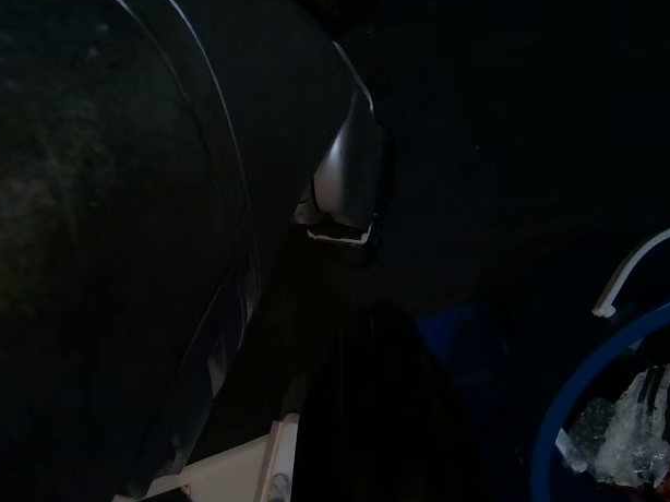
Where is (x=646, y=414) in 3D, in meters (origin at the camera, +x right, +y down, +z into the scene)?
(0.248, 0.130, 0.357)

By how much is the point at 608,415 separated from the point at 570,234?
244 mm

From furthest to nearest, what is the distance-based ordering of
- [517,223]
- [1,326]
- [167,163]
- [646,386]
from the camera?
1. [517,223]
2. [646,386]
3. [167,163]
4. [1,326]

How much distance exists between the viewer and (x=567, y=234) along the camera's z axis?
548mm

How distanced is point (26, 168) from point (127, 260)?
2.7cm

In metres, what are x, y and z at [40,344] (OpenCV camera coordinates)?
(-0.054, 0.017, 0.080)

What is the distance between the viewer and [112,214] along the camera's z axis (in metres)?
0.09

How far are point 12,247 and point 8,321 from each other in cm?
1.3

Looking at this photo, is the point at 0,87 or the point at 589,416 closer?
the point at 0,87

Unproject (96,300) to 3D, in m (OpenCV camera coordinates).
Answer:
(-0.049, 0.010, 0.090)

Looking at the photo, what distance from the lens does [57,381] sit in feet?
0.27

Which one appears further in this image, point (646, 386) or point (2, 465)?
point (646, 386)

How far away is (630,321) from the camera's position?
28.1 centimetres

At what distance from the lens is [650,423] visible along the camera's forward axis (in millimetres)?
359

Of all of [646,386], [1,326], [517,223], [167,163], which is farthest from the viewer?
[517,223]

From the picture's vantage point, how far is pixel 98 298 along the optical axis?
0.297 feet

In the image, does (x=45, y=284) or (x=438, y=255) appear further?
(x=438, y=255)

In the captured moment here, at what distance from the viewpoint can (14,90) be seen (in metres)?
0.08

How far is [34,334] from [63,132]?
0.04 meters

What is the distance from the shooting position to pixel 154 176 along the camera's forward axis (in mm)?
103

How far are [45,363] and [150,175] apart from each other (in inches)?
1.76

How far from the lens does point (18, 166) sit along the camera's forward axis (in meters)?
0.08
